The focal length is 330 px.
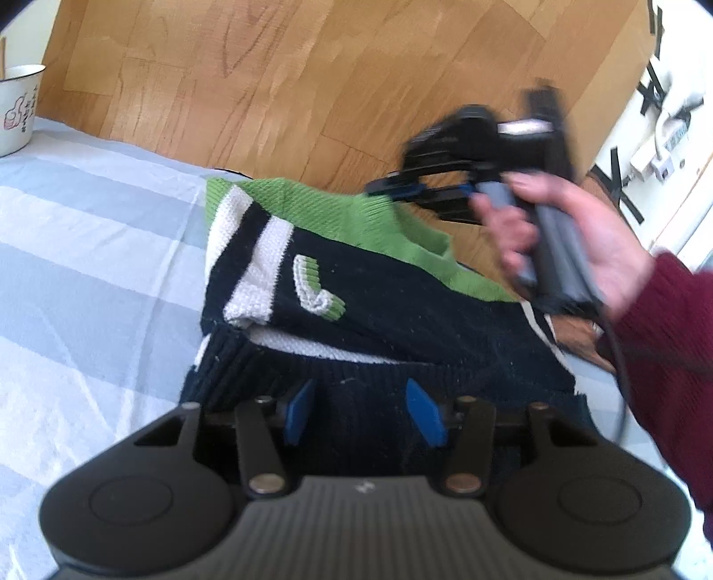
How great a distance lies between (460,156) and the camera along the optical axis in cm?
17.9

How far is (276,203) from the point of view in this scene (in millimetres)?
254

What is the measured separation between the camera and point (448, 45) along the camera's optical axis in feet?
0.88

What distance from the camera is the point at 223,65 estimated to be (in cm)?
25.5

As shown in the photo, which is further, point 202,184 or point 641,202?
point 641,202

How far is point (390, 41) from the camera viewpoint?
26.4cm

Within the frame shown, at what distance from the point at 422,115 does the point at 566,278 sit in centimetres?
28.0

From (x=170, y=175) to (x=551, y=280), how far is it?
0.32 metres

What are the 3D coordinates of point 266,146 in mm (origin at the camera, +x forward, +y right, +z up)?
(327, -108, 176)

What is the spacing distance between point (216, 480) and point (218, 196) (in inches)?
8.34

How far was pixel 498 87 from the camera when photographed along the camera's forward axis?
30.7cm

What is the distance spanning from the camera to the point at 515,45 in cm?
26.6

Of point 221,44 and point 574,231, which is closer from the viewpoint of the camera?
point 574,231

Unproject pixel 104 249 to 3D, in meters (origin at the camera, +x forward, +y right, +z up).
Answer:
(0.163, -0.167, 0.036)

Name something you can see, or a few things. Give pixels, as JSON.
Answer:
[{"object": "sweater", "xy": [379, 321]}]

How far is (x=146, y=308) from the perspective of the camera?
15.5 cm

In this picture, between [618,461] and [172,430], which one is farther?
[172,430]

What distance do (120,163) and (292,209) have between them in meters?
0.19
